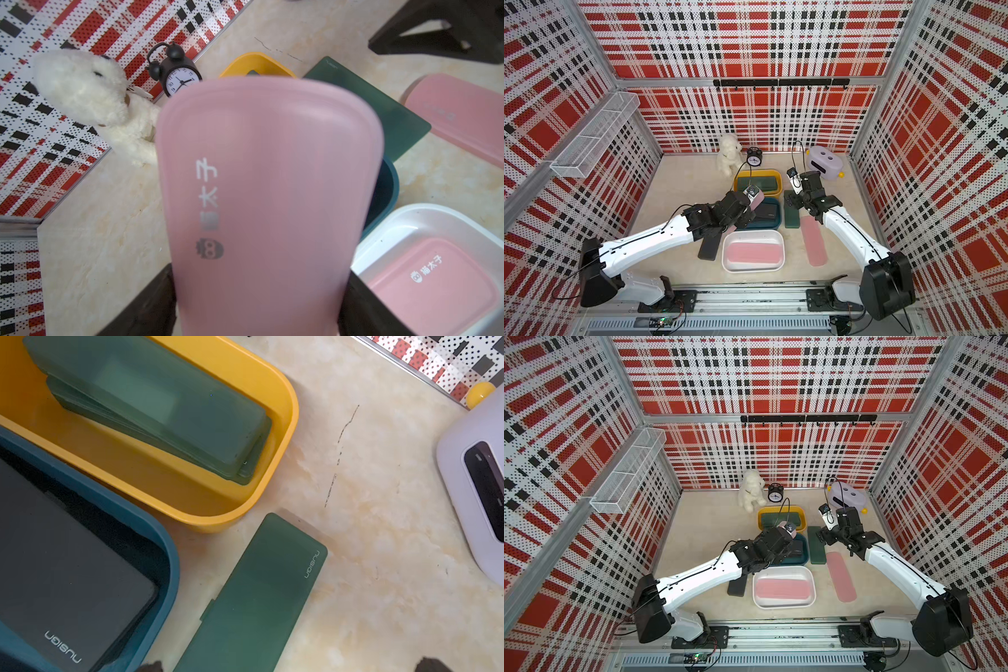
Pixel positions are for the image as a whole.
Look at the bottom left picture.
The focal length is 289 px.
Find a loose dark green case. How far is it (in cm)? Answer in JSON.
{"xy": [241, 638], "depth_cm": 23.8}
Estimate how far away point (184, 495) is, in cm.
28.2
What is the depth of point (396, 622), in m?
0.30
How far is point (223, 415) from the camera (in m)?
0.26
